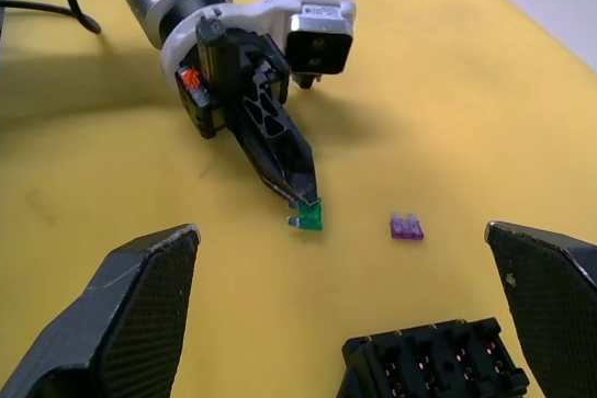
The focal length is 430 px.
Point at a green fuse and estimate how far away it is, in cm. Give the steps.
Location: (311, 216)
Opposite edges: (289, 216), (321, 214)
Span in the image = √((321 - 289)² + (216 - 214)²) = 32 px
True span ≈ 1.8 cm
Distance from the camera = focal length × true span / span in the image = 430 × 1.8 / 32 = 24.2 cm
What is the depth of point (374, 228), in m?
0.245
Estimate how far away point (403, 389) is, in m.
0.165
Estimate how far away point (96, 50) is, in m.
0.305
